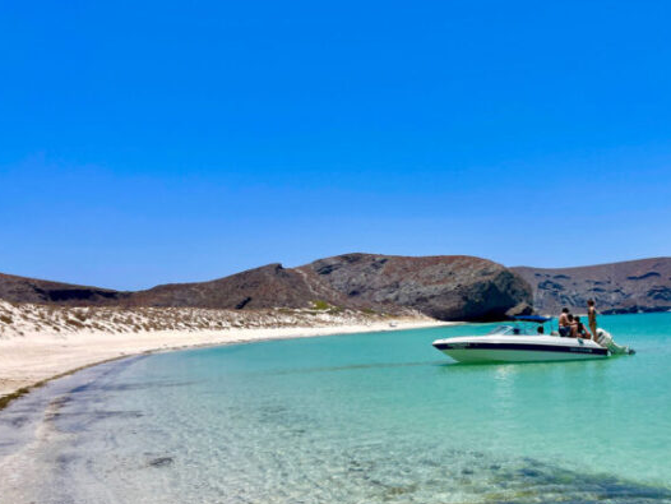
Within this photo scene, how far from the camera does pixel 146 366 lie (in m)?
31.5

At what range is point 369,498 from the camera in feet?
24.5

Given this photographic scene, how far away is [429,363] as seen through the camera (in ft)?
96.0

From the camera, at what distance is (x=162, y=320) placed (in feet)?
210

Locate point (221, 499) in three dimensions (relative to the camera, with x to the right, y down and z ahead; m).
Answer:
(-1.45, 3.16, 7.63)

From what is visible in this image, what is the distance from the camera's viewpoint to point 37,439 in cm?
1166

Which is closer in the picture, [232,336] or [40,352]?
[40,352]

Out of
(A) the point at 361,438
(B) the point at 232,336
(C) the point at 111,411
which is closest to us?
(A) the point at 361,438

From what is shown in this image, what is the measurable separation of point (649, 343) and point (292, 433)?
35.9 meters

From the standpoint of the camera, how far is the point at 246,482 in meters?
8.47

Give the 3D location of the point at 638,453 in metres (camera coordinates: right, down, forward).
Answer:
(4.90, 3.26, 9.44)

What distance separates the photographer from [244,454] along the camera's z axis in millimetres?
10310

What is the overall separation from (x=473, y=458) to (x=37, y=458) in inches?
281

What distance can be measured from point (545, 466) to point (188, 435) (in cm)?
706

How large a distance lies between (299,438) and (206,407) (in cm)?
559

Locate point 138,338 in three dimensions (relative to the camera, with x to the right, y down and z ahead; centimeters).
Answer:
(-1675, 744, 5169)

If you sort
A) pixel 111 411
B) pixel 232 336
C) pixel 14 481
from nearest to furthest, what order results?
pixel 14 481 < pixel 111 411 < pixel 232 336

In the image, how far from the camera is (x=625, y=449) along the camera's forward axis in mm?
9755

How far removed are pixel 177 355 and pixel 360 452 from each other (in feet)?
109

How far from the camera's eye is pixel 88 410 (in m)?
16.0

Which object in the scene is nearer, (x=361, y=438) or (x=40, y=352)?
(x=361, y=438)

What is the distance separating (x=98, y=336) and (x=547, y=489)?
1896 inches

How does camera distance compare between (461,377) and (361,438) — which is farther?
(461,377)
